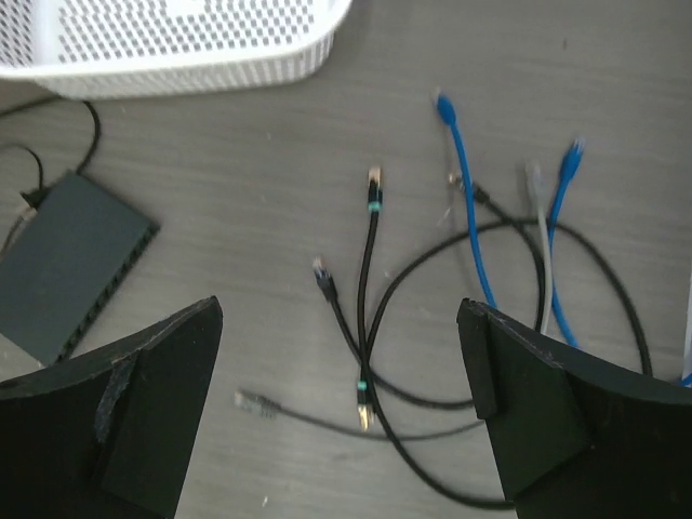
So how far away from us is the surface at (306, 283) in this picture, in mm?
407 mm
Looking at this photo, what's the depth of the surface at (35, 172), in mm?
432 mm
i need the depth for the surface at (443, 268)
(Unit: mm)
405 mm
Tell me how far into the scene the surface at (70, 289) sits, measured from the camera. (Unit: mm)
387 mm
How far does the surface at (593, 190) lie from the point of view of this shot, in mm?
412 mm
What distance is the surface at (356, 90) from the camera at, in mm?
434 mm
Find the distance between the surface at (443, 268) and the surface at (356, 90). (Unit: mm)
202 mm
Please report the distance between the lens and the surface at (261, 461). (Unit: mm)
386 mm
